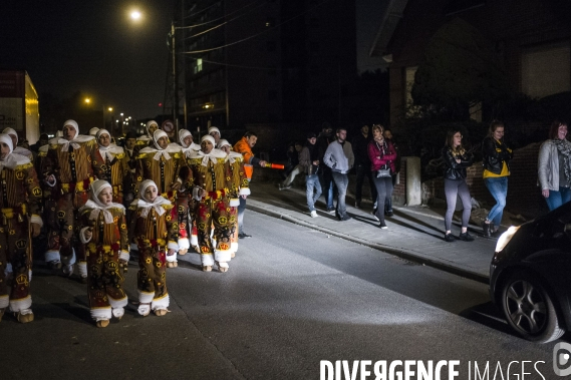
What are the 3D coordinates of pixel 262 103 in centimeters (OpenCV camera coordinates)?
(-220, -822, 6327)

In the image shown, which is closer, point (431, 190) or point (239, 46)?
point (431, 190)

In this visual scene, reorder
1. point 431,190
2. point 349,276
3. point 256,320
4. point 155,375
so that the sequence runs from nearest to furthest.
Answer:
point 155,375
point 256,320
point 349,276
point 431,190

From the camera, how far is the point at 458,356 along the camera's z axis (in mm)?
5574

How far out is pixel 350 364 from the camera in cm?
541

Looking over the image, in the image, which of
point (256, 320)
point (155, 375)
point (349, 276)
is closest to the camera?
point (155, 375)

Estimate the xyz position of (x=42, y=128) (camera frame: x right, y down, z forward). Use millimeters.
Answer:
(-9537, -2404, 26017)

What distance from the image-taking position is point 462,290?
7994 millimetres

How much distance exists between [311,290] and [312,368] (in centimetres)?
260

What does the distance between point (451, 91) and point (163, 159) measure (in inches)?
465

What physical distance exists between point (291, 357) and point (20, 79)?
48.8ft

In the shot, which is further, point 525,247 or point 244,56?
point 244,56

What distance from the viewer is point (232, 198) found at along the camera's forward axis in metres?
9.15

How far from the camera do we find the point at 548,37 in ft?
66.1

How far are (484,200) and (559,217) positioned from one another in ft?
26.6

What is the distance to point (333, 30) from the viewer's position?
6487cm

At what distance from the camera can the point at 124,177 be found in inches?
374

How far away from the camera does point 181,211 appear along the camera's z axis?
912 cm

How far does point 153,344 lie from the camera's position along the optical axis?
19.6ft

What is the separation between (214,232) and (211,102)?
198 ft

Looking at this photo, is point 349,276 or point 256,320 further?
point 349,276

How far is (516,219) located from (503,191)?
2.22m

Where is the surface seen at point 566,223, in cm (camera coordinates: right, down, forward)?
(245, 29, 581)
